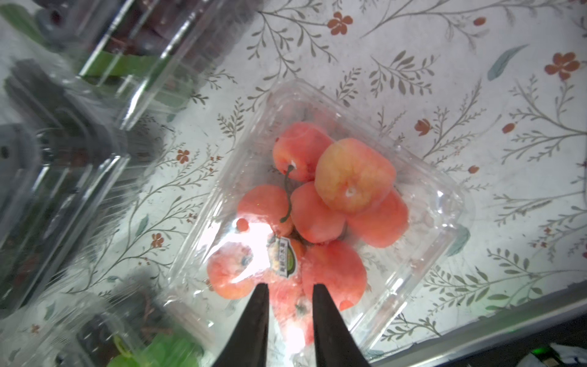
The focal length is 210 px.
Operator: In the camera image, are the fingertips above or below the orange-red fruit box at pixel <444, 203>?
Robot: In the camera image, the fingertips are below the orange-red fruit box at pixel <444, 203>.
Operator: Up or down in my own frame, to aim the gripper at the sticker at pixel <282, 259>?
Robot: To aim directly at the sticker at pixel <282, 259>, the end effector must shift, in its own frame, down.
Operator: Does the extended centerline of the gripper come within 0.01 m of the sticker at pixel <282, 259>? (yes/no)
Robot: no
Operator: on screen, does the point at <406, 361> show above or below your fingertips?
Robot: The point at <406, 361> appears below the fingertips in the photo.
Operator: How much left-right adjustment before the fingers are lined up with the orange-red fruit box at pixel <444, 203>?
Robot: 0.125 m right to line up with the orange-red fruit box at pixel <444, 203>.
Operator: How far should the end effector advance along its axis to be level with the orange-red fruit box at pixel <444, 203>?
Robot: The orange-red fruit box at pixel <444, 203>: 0.081 m.
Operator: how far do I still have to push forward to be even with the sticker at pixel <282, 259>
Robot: The sticker at pixel <282, 259>: 0.042 m.
